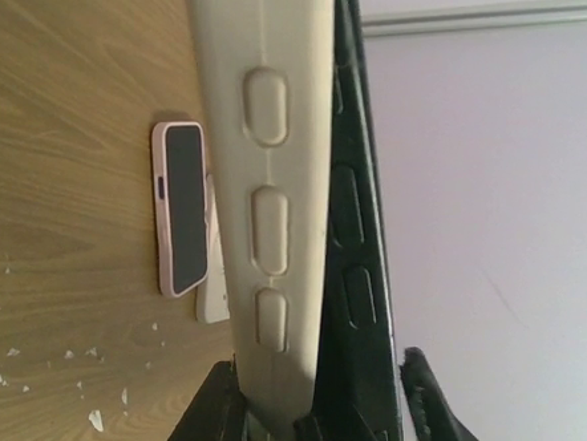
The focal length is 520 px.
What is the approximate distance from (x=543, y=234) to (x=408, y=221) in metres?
0.185

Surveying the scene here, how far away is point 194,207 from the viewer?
18.58 inches

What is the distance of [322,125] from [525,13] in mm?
837

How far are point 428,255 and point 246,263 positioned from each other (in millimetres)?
743

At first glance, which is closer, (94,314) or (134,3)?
(94,314)

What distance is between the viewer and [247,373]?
0.076 meters

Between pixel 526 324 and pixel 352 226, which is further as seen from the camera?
pixel 526 324

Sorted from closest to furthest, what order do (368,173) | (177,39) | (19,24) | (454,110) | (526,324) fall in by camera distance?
1. (368,173)
2. (19,24)
3. (177,39)
4. (526,324)
5. (454,110)

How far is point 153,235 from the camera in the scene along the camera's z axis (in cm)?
43.3

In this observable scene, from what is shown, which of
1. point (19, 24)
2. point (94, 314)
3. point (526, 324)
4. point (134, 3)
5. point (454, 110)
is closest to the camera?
point (19, 24)

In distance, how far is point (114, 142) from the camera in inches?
14.77

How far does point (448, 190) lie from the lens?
78.1 centimetres

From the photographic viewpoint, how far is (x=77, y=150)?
0.338 metres

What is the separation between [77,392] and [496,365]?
584 mm

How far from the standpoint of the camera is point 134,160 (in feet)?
1.319

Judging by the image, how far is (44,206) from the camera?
312mm

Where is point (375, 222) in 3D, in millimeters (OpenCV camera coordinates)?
(11, 0, 74)

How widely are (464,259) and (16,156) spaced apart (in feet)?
2.068

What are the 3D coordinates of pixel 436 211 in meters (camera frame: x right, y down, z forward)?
(0.211, -0.013, 0.783)

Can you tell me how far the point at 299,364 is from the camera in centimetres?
7.4

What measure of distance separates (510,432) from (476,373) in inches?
3.38

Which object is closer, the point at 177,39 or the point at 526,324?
the point at 177,39

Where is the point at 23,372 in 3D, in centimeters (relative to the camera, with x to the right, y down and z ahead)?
(-16.0, 9.0, 30.2)
